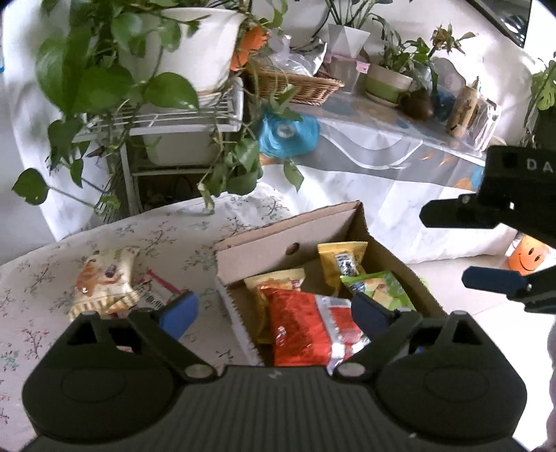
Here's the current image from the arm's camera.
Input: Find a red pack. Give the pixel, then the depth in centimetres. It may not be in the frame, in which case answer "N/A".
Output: <306, 327>, 19.2 cm
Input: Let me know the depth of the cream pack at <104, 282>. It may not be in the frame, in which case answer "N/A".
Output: about 21.1 cm
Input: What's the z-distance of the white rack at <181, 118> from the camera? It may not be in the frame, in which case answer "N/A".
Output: about 29.2 cm
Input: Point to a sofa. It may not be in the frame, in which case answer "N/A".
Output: N/A
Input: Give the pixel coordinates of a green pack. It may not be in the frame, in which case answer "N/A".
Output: <379, 289>
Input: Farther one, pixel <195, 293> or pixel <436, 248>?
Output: pixel <436, 248>
